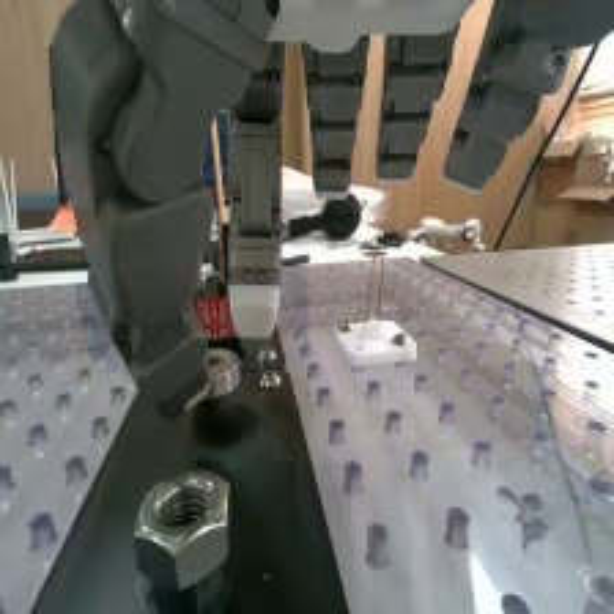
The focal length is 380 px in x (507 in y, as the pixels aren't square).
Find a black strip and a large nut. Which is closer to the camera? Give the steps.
Black strip: at (280, 535), depth ≈ 9.7 cm
Large nut: at (187, 546), depth ≈ 7.3 cm
Depths: 7.3 < 9.7
Closer: large nut
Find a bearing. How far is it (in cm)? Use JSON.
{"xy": [223, 371], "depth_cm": 14.0}
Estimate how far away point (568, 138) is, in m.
2.706
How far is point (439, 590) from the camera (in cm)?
9.1
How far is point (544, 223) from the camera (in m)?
2.864
